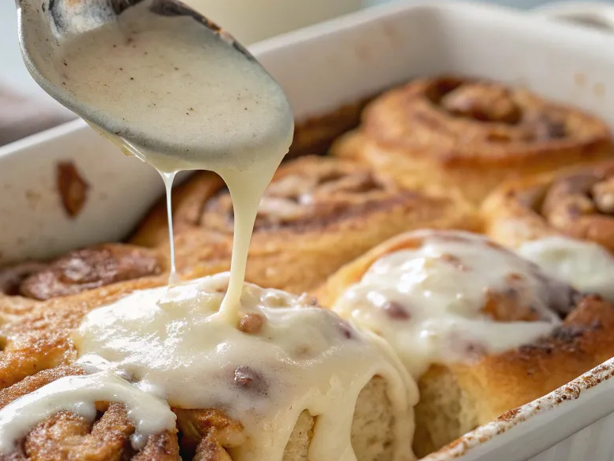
How long would the cinnamon roll at pixel x=298, y=221 be if I held it up to a ruler? (Unit: centimeters)
Answer: About 9.2 cm.
